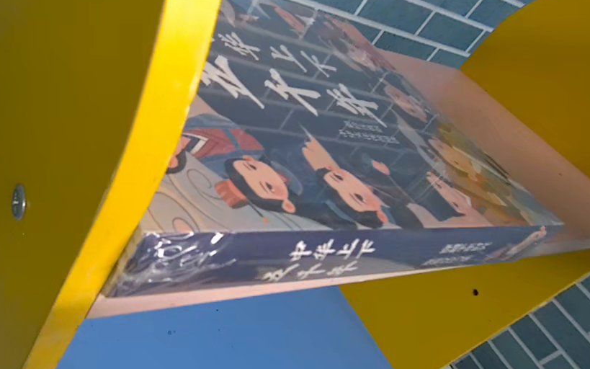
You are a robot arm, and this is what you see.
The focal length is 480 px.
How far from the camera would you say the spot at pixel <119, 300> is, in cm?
Approximately 12.5 cm.
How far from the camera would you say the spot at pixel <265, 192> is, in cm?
Approximately 15.2 cm.
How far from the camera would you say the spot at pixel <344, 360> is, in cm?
Approximately 58.6 cm.
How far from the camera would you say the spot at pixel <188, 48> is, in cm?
Approximately 8.9 cm.
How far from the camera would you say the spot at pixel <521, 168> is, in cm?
Approximately 44.4 cm.
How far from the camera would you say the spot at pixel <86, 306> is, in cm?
Approximately 12.1 cm.
